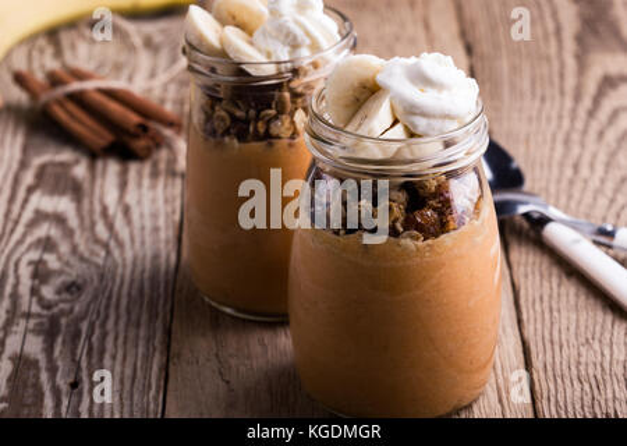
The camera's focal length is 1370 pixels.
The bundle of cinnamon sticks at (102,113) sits sixty-eight centimetres from the camera.
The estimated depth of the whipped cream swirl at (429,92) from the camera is forty-four centimetres.
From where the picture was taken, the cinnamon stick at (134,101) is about sixty-nine centimetres away.
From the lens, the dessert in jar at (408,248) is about forty-five centimetres away.
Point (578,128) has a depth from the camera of sixty-six centimetres.
